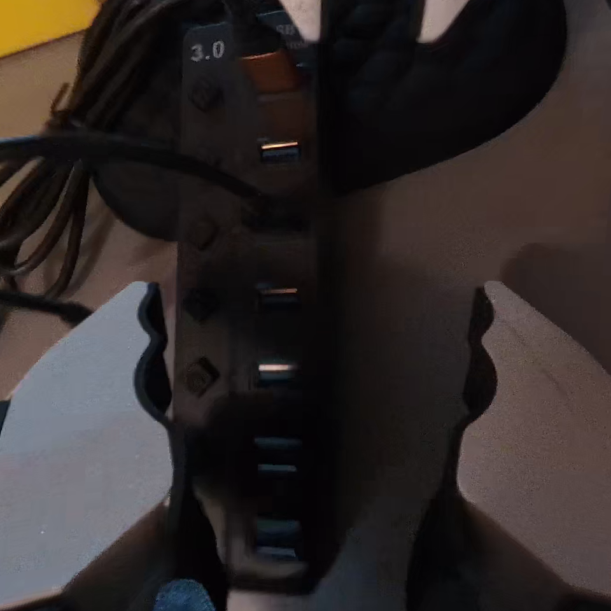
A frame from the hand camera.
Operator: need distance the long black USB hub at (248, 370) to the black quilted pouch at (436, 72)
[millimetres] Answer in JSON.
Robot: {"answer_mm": 114}
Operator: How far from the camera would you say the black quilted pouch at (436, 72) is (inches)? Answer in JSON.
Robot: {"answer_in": 7}
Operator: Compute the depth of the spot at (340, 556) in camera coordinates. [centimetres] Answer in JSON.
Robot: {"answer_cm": 15}
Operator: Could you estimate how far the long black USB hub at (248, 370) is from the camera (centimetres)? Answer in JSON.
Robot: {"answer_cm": 15}
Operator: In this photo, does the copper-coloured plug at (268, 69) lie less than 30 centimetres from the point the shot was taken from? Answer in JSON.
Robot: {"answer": true}
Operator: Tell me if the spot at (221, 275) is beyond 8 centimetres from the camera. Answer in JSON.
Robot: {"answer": true}
